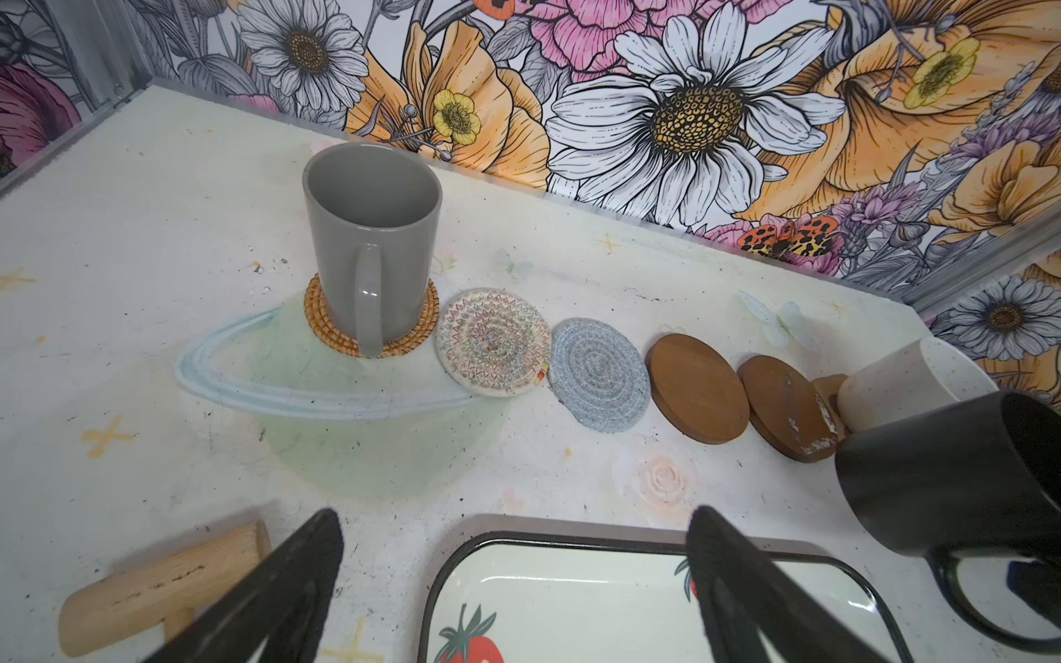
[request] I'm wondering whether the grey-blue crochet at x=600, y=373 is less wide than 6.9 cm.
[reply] Nope.
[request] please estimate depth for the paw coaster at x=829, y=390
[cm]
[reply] 42.8 cm.
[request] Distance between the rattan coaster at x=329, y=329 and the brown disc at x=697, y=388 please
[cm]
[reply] 33.6 cm.
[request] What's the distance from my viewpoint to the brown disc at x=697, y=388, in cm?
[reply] 36.5 cm.
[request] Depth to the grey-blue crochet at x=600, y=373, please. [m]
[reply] 0.346 m.
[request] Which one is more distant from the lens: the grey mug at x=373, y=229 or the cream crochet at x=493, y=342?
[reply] The cream crochet.
